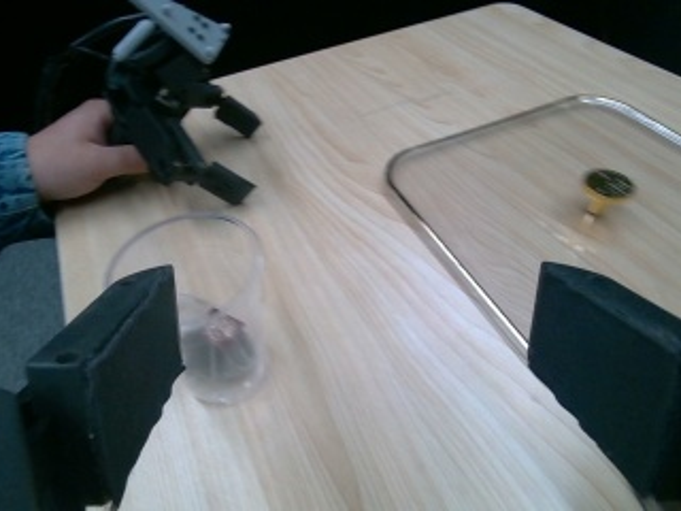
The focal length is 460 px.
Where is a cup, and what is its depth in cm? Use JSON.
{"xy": [235, 358], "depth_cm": 24.1}
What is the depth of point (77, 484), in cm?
6.5
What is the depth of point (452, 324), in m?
0.284
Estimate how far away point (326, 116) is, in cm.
45.5
